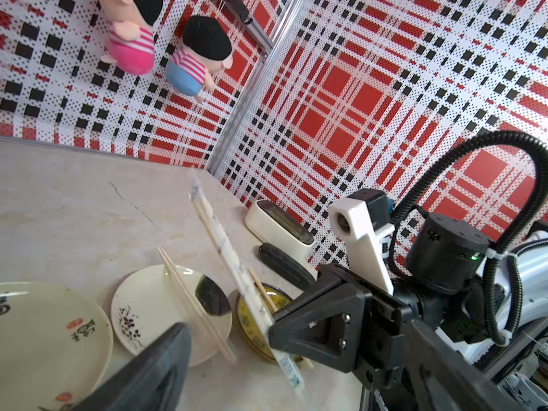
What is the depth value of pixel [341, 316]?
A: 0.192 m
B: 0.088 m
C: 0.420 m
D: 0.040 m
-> A
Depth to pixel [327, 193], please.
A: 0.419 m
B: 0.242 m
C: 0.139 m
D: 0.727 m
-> D
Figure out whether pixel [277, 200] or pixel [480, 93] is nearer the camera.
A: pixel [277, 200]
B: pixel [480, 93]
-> B
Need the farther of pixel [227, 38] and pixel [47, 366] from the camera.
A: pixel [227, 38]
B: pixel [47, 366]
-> A
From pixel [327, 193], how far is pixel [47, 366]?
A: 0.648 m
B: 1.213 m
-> A
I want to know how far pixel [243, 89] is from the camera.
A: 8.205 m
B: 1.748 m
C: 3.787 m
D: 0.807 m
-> D
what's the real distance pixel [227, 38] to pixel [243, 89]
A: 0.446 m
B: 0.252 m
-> B
